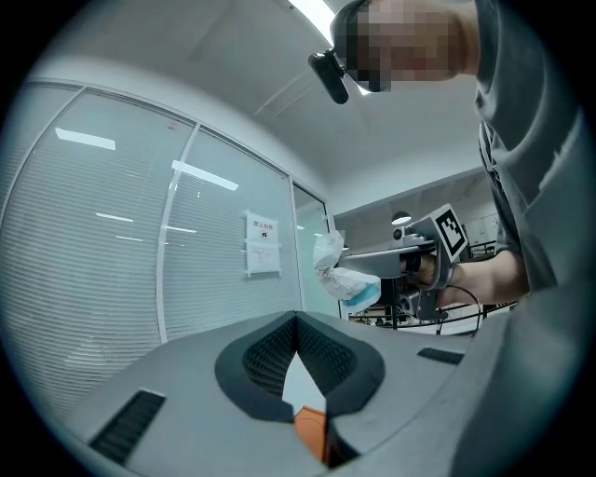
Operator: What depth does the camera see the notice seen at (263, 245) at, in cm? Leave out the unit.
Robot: 109.3
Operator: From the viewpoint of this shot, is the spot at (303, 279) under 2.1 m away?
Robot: yes
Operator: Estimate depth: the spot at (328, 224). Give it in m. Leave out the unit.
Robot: 2.263
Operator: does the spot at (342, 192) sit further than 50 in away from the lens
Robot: yes
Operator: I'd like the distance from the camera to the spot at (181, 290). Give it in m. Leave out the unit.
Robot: 0.584
